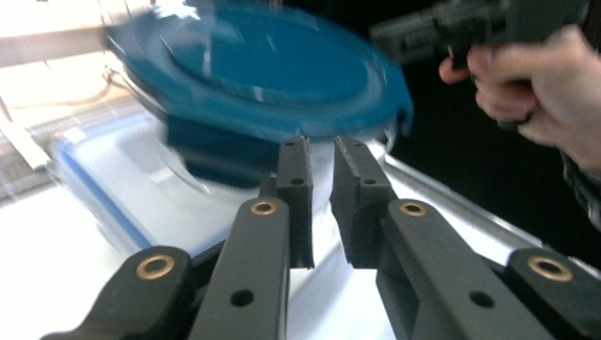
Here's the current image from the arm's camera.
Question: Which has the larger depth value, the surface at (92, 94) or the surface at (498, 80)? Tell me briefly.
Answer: The surface at (92, 94).

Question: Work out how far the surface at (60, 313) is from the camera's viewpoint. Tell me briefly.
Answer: 34.2 cm, roughly.

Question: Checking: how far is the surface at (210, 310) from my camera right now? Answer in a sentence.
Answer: I'd say 4.6 cm.

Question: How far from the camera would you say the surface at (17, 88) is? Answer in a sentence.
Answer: The surface at (17, 88) sits about 153.0 cm away.

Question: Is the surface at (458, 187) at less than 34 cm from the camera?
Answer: no

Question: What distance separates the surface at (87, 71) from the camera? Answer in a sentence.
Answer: The depth is 176.9 cm.

